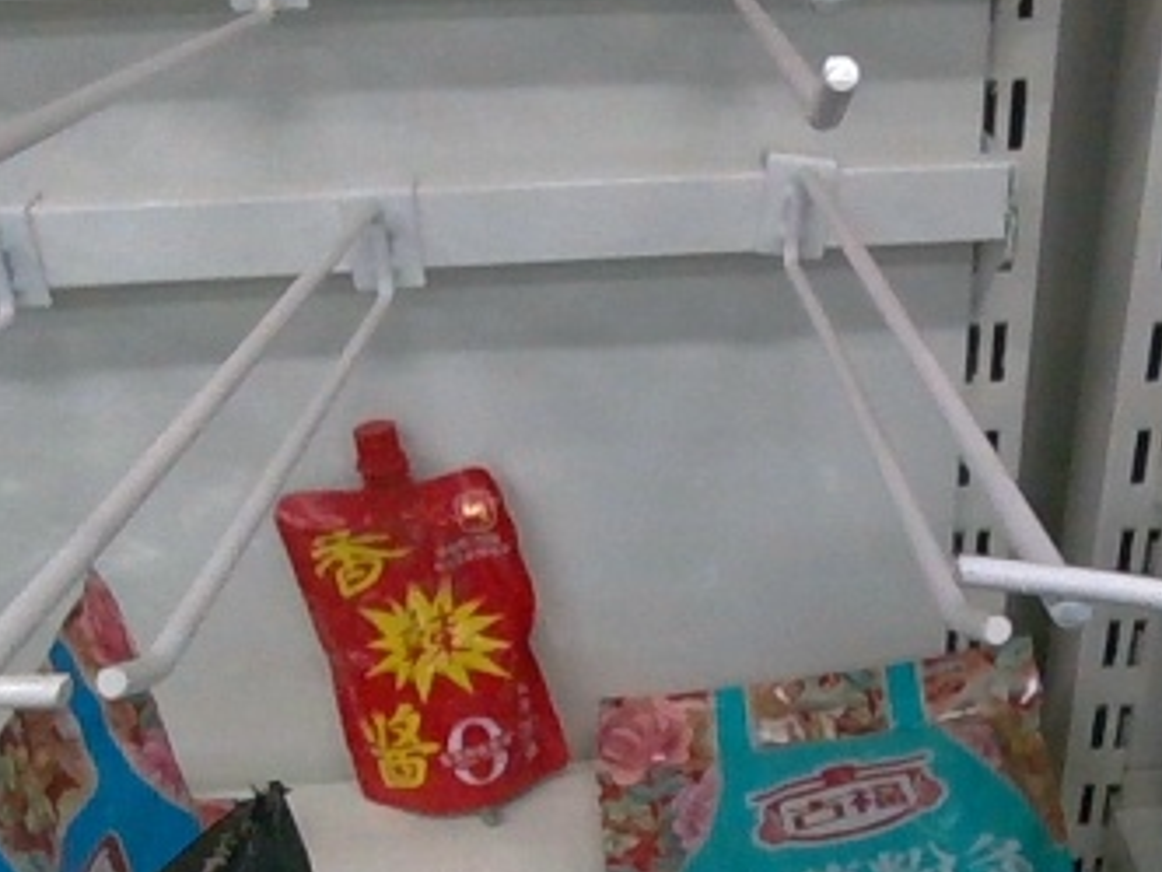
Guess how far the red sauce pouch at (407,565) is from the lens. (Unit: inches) That's 22.7 inches.
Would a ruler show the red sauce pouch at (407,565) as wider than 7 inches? no
